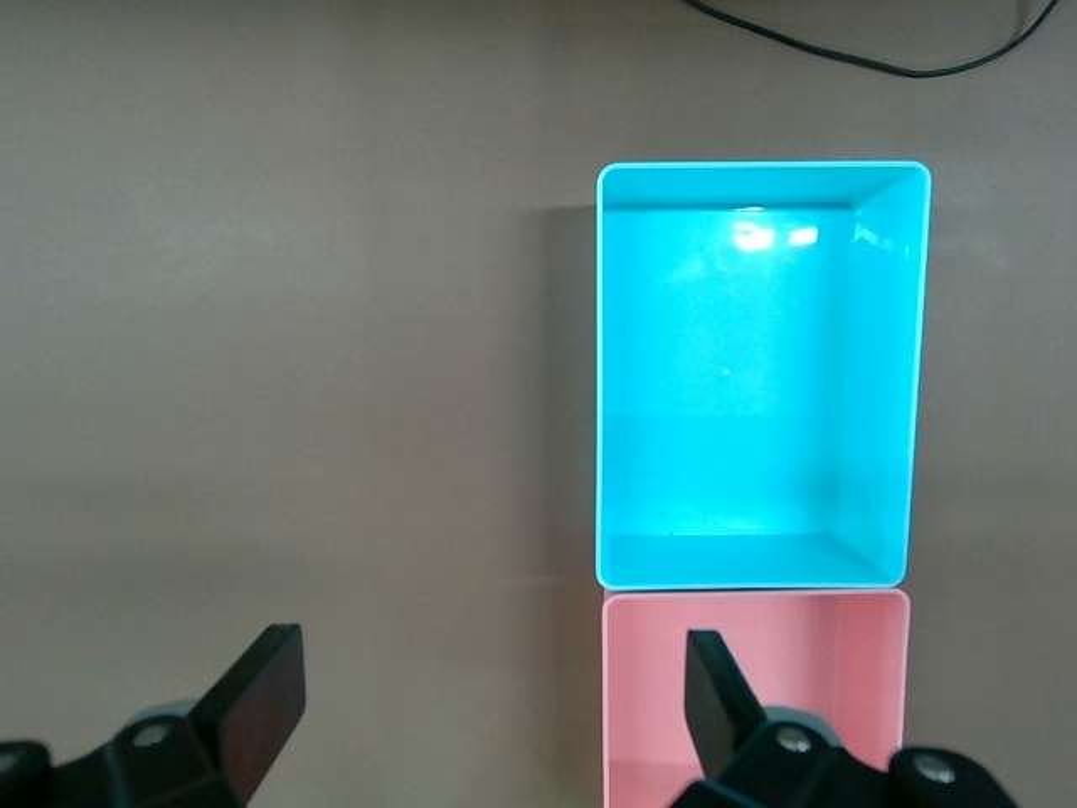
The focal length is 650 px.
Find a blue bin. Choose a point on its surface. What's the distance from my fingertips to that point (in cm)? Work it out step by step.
Where the fingertips would meet: at (499, 643), depth ≈ 16.4 cm
Blue bin: at (761, 285), depth ≈ 57.6 cm
Forward = object depth − fingertip depth = 57.6 − 16.4 = 41.2 cm
Right of the fingertips ≈ 20.5 cm
Down from the fingertips ≈ -16.7 cm
Distance = √(forward² + right² + down²) = √(41.2² + 20.5² + (-16.7)²) = 49.0 cm
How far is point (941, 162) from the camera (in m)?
0.563
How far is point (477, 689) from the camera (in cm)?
62.4
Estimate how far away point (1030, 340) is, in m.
0.580
